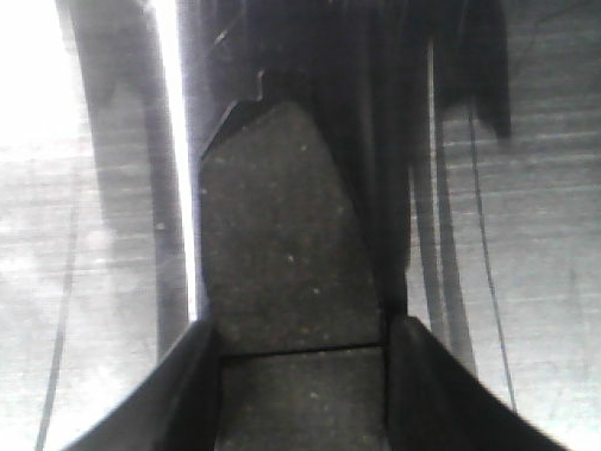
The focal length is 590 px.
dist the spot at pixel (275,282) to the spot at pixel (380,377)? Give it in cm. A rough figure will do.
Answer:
Approx. 3 centimetres.
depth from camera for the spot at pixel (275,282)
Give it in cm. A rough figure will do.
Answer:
Approx. 11 centimetres.
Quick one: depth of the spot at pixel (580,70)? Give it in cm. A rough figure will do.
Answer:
Approx. 12 centimetres.
